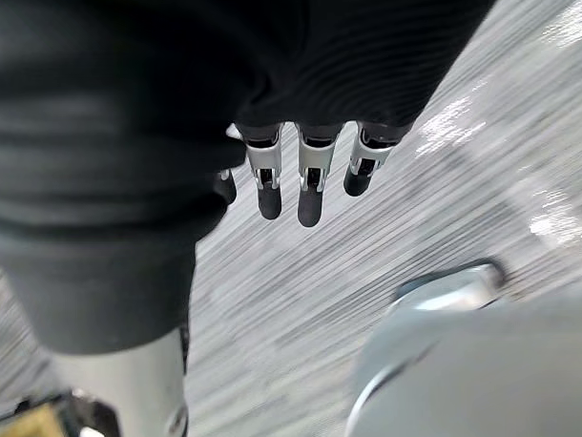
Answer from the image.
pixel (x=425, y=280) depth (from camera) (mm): 495
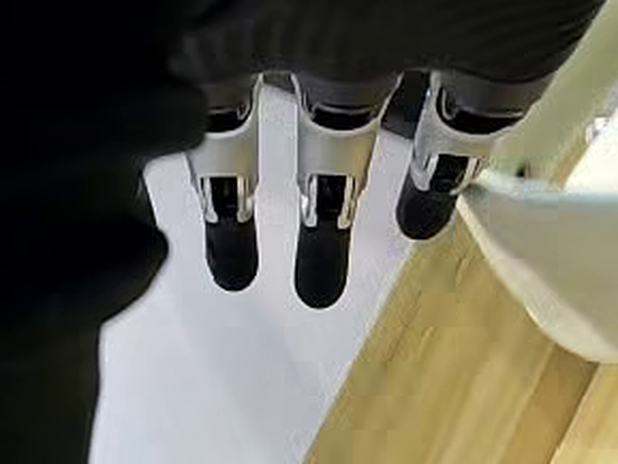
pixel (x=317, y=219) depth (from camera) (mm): 148
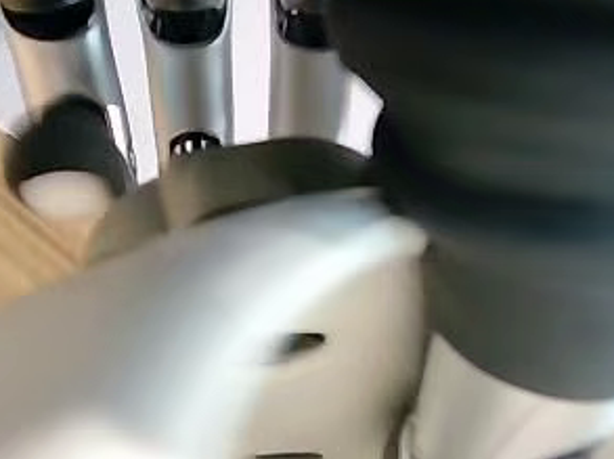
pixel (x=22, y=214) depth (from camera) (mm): 126
